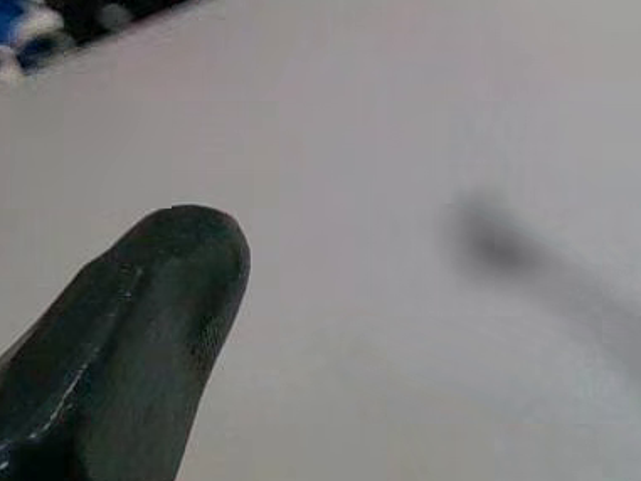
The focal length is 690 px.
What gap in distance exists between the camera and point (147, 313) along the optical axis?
0.074 metres

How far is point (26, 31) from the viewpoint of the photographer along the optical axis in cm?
87.5

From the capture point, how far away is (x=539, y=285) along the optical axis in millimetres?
242

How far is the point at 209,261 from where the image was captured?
0.297 ft

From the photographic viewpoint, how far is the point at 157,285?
0.076 metres

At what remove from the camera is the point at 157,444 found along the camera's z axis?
0.263 ft

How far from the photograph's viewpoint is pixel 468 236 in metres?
0.279

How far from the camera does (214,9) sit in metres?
0.829
